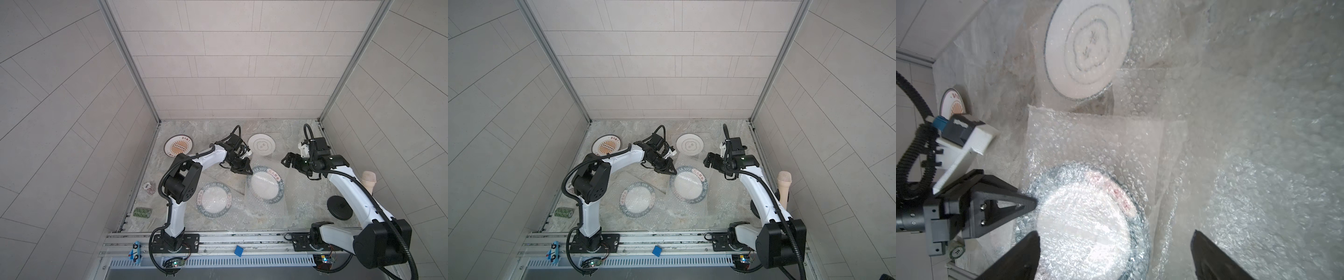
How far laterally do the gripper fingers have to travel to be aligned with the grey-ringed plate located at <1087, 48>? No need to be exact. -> Left: 53 mm
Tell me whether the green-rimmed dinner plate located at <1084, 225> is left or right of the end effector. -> Left
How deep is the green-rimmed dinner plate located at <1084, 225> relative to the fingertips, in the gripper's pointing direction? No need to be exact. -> Roughly 104 mm
